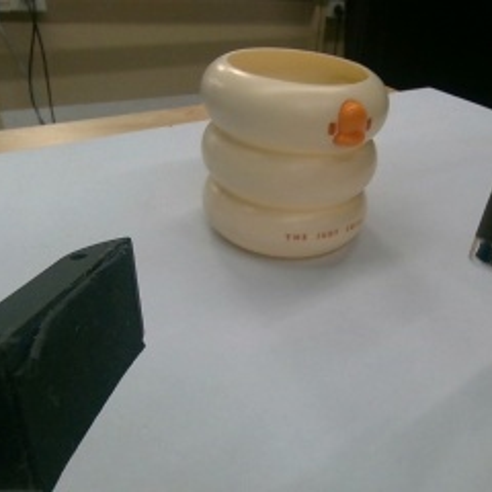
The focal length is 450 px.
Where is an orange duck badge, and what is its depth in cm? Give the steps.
Location: (351, 124)
Edge pixels: (339, 144), (363, 106)
Apparent size = √((363 − 339)² + (144 − 106)²) = 45 px
Physical size ≈ 2.1 cm
Distance = focal length × physical size / apparent size = 450 × 2.1 / 45 = 21.0 cm
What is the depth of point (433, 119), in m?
0.506
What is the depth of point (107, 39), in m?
1.323
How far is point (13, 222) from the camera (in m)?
0.258
